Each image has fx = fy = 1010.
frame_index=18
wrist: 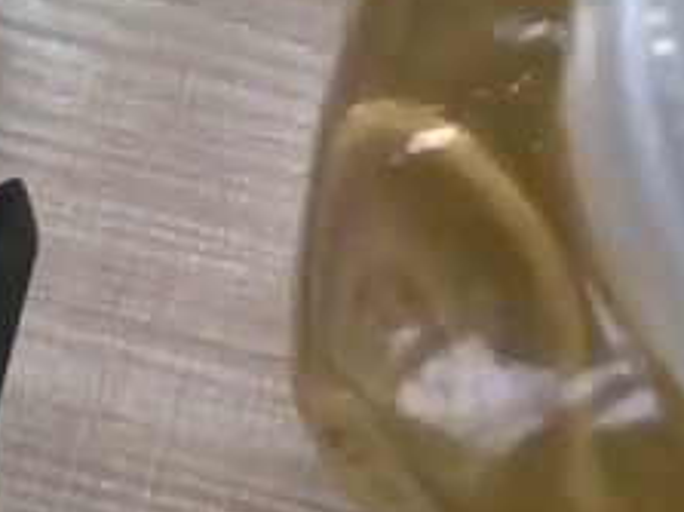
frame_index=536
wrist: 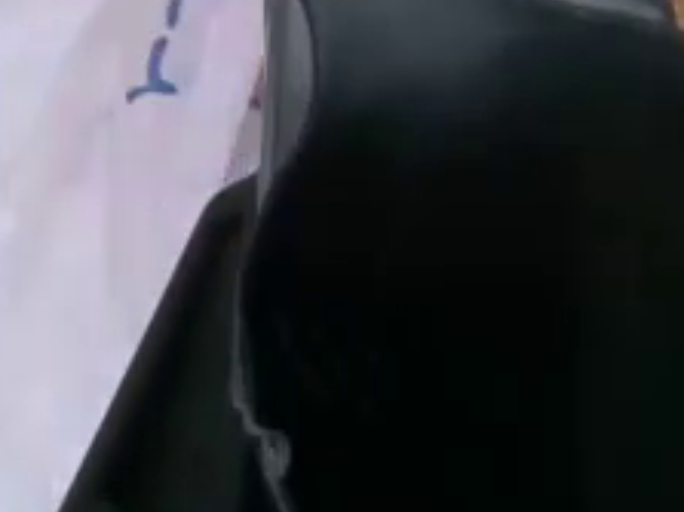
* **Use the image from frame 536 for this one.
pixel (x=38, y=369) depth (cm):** 18.9
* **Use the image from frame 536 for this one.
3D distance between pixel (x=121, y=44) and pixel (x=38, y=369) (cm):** 6.3
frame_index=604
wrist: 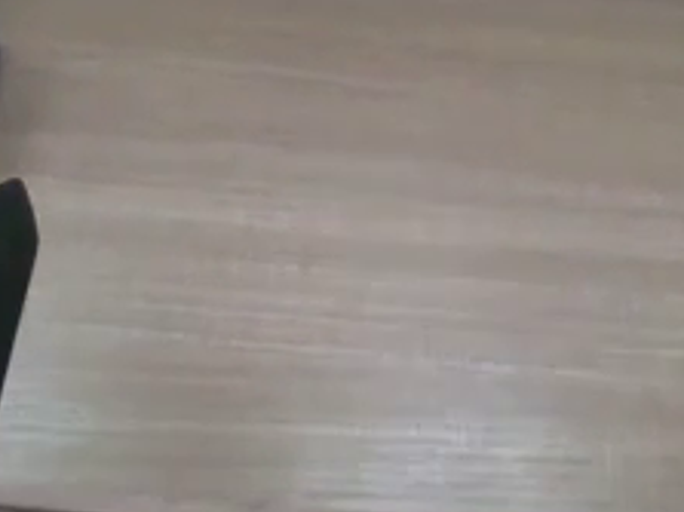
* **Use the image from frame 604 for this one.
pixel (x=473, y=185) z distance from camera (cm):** 43.1
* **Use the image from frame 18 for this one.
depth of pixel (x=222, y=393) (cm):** 19.7
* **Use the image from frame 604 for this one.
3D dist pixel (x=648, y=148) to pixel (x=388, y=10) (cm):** 13.8
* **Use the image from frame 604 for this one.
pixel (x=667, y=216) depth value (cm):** 42.6
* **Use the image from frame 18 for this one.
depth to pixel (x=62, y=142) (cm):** 20.4
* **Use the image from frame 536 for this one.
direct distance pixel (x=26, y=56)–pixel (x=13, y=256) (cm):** 3.6
